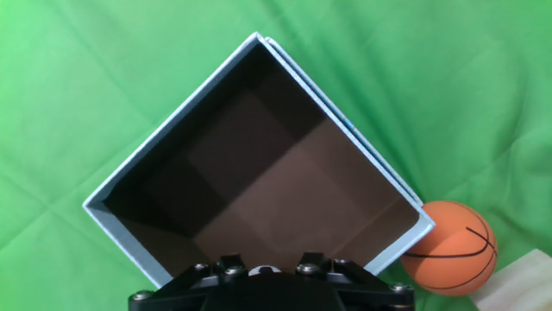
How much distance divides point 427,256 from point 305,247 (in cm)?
9.3

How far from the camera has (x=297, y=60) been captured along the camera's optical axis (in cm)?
28.9

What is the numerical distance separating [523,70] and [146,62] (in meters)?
0.275

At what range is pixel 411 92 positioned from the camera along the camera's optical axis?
280 millimetres

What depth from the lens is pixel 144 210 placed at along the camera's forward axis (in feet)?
0.934

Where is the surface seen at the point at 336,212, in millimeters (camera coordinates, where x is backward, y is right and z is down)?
(-288, 43, 44)

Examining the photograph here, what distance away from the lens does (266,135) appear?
292 millimetres

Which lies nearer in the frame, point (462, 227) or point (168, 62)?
point (462, 227)

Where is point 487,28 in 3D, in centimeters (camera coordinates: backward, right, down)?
(-27.2, 14.5, -8.5)

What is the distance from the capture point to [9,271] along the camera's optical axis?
1.083 feet

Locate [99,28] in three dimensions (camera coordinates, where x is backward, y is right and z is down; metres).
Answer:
(-0.307, -0.140, -0.096)

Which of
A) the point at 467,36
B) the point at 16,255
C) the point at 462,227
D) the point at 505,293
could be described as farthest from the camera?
the point at 16,255

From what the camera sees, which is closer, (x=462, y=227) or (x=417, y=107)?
(x=462, y=227)

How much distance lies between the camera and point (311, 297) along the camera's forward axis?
107mm

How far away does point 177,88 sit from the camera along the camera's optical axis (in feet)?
0.990

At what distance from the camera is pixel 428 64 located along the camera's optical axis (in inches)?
10.96

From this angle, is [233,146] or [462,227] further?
[233,146]

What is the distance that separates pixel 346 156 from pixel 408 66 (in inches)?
3.06

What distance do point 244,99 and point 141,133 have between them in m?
0.088

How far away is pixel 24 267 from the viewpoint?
1.076 ft

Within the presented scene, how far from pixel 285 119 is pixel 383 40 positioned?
0.091 meters

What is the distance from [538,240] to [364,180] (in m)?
0.127

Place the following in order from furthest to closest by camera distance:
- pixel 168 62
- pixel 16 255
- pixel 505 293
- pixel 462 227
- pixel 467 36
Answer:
pixel 16 255
pixel 168 62
pixel 467 36
pixel 505 293
pixel 462 227
